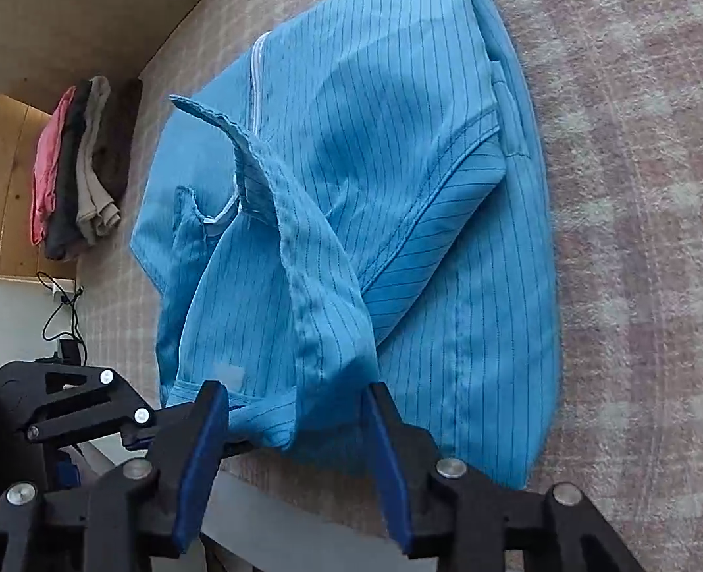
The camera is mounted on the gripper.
Along the optical axis, pixel (60,271) is offset behind pixel (101,192) by 8.0 inches.
The camera is separated from pixel (213,35) by 15.8 inches.
Of pixel (79,32) and pixel (357,167), the one farther from the camera is pixel (79,32).
From the camera's viewpoint, the closer of pixel (197,494) and pixel (488,225) is pixel (197,494).
